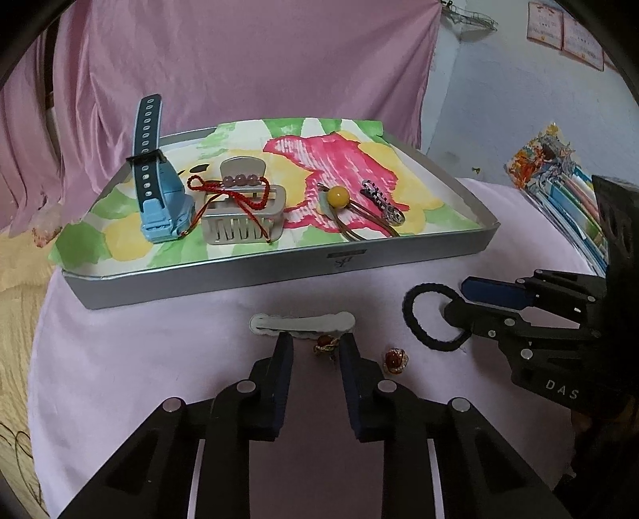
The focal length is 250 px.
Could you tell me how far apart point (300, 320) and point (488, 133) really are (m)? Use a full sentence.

The direct distance between point (300, 320) and point (488, 133) works out to 1.274 metres.

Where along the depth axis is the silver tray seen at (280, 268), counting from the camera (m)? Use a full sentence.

The image puts the silver tray seen at (280, 268) at a depth of 0.134 metres.

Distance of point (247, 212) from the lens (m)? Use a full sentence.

Point (247, 212) lies at roughly 0.140 metres from the camera.

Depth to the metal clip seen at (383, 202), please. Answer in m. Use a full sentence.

From where the picture was taken, the metal clip seen at (383, 202) is about 0.216 metres away.

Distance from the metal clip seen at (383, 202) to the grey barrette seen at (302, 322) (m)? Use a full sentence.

The distance from the grey barrette seen at (302, 322) to the metal clip seen at (383, 202) is 0.146 metres.

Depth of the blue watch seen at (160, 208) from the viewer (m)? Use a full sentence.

The blue watch seen at (160, 208) lies at roughly 0.134 metres from the camera.

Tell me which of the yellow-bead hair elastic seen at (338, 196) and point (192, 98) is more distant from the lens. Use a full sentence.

Of the yellow-bead hair elastic seen at (338, 196) and point (192, 98), the one with the larger depth is point (192, 98).

